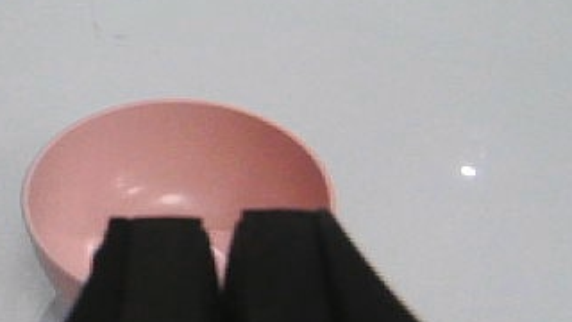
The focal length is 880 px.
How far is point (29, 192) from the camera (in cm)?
37.4
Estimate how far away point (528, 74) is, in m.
0.591
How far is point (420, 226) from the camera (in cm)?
45.5
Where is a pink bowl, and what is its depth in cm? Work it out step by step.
Location: (159, 158)
Edges: (24, 216), (317, 161)
Span in the image = sqrt((317 - 24)**2 + (216 - 161)**2) = 298 px
True span ~ 13.5 cm
Distance from the camera = focal length * true span / span in the image = 880 * 13.5 / 298 = 39.9 cm
